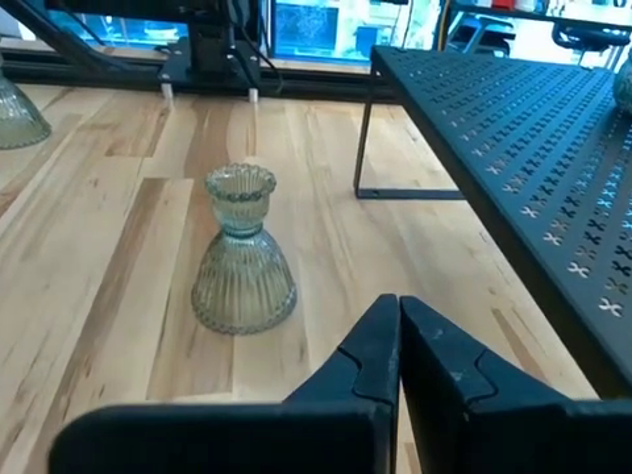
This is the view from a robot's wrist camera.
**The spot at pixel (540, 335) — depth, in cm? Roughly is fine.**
28

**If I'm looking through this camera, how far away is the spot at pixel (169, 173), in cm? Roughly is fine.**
42

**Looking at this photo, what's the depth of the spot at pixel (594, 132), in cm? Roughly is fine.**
22

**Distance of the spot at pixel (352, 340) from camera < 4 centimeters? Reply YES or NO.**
NO

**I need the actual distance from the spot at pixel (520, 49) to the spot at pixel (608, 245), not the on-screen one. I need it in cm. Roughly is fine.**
334

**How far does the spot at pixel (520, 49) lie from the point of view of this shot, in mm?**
2885

